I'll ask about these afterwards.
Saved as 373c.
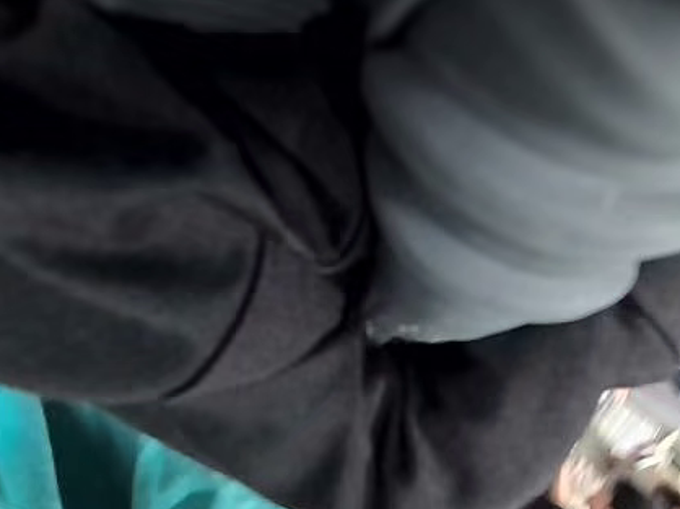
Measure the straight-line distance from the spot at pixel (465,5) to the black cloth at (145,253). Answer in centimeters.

around 5.7 cm

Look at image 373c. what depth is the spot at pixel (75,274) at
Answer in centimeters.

around 7.4 cm

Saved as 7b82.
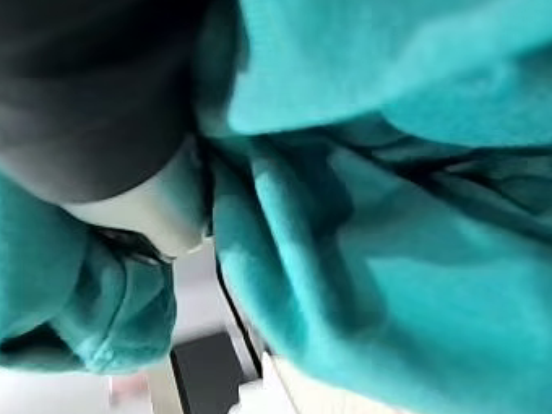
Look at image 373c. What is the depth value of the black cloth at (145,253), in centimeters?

around 7.7 cm

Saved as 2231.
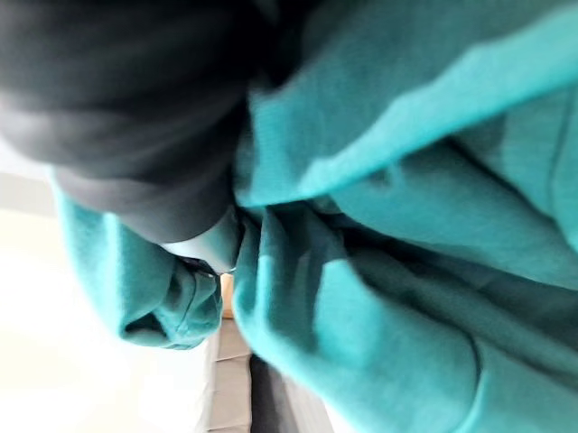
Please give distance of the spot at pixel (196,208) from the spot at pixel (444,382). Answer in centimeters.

around 7.0 cm

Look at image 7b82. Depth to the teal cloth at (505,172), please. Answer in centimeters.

around 7.3 cm

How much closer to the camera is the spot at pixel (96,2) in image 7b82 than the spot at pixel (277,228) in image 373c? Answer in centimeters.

2.8 cm

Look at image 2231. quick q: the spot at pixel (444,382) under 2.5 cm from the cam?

no

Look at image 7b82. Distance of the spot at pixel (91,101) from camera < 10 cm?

yes

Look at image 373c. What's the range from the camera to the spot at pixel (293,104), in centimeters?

around 8.2 cm

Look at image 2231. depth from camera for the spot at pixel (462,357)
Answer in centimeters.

around 6.3 cm

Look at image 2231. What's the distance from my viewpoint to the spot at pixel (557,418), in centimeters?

around 6.0 cm

